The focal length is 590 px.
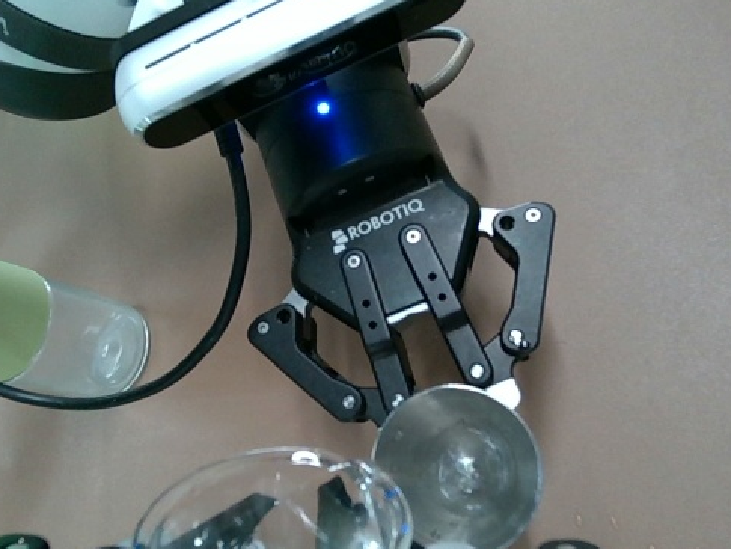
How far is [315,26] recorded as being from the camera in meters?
0.179

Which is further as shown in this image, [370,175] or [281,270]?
[281,270]

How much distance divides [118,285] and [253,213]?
0.128 metres

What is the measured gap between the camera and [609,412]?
27.3 cm

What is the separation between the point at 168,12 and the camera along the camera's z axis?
190mm

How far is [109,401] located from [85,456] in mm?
197

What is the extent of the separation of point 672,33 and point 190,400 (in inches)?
13.98

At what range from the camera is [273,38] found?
18.0cm

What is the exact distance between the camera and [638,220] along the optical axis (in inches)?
11.67

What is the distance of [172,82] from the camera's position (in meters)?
0.183

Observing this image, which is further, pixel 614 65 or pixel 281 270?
pixel 281 270

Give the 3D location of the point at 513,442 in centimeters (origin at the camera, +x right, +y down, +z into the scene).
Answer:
(3.9, 4.5, 15.6)

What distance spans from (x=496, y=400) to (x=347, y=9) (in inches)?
4.80

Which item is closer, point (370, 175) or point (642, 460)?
point (370, 175)

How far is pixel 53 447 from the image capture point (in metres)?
0.416

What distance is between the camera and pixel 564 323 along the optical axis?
0.295 m

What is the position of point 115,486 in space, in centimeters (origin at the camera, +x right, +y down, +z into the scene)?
(-16.9, 14.3, 38.0)

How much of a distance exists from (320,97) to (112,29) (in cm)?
10.9

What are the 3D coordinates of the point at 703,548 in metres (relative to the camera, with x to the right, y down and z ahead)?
(0.141, 0.114, 0.242)

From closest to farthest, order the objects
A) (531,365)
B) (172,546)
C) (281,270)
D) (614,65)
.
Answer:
(172,546), (531,365), (614,65), (281,270)

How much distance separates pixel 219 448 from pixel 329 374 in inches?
6.77

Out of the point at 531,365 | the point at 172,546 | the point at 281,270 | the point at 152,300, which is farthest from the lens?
the point at 152,300

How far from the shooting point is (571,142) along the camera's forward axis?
0.325 meters
